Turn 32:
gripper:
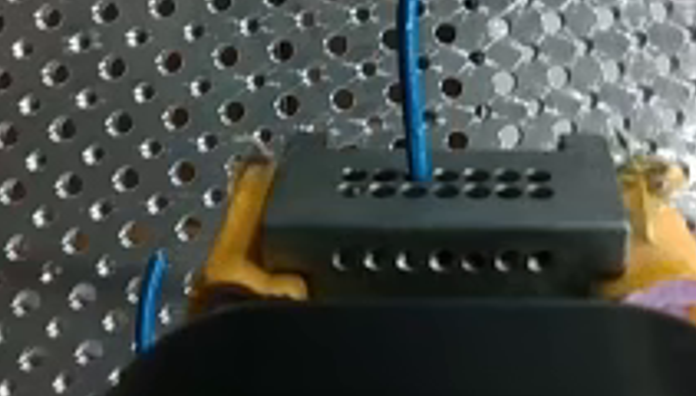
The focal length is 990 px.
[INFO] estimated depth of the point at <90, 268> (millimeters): 370
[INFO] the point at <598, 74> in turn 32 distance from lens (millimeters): 356
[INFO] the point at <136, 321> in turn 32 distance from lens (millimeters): 371
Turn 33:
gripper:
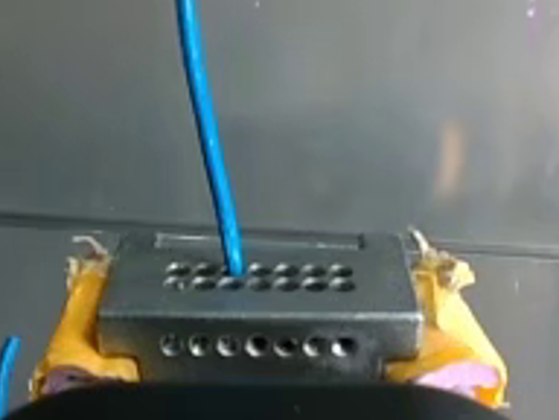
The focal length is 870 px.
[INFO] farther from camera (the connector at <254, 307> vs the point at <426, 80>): point at <426, 80>
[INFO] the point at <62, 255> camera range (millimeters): 257
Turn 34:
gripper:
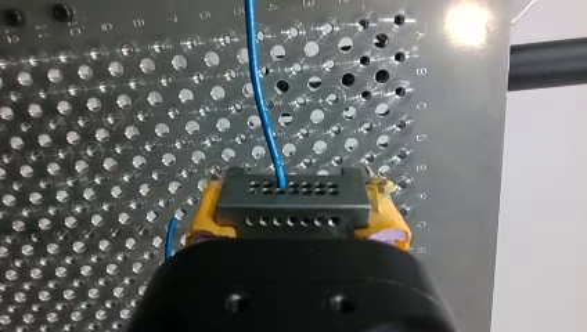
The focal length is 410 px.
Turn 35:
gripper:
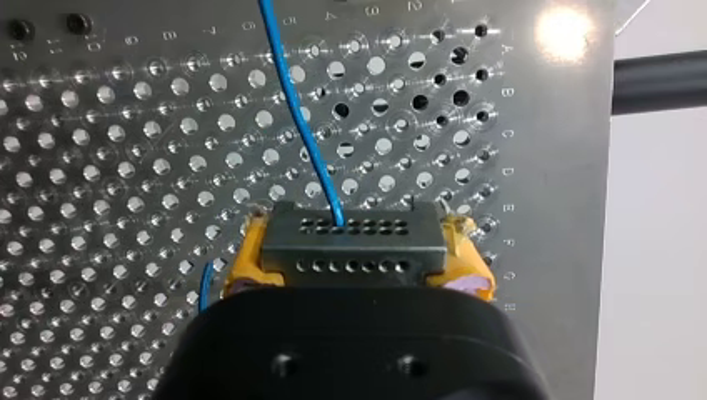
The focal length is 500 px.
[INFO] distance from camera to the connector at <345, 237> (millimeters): 119
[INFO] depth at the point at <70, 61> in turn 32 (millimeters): 364
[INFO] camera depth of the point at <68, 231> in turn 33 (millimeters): 255
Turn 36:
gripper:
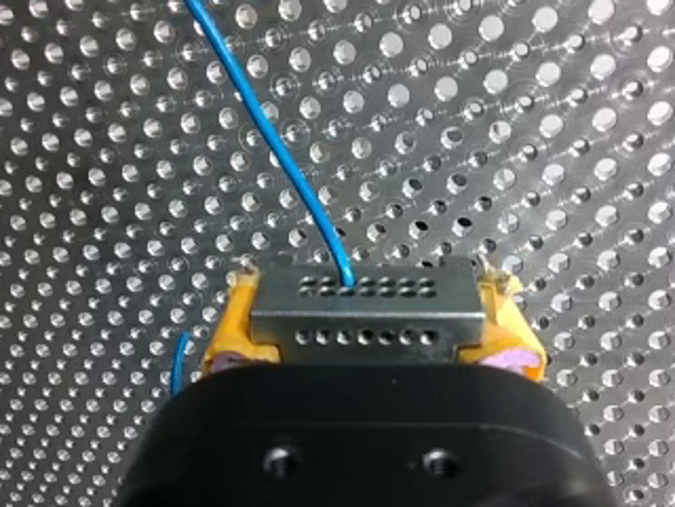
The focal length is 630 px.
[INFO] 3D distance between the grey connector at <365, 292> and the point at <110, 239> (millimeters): 252
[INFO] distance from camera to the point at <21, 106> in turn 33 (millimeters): 248
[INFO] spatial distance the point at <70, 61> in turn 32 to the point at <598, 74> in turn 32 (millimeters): 191
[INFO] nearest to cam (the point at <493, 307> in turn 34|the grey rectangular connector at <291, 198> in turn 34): grey rectangular connector at <291, 198> in turn 34
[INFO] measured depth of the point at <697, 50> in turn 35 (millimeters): 273
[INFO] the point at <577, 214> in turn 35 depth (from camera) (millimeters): 267
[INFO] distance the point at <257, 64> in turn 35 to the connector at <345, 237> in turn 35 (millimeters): 161
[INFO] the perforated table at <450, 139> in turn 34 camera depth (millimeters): 260
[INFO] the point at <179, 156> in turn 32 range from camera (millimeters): 365
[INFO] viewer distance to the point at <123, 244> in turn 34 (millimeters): 301
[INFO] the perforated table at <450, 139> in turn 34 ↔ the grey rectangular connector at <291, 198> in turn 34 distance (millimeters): 176
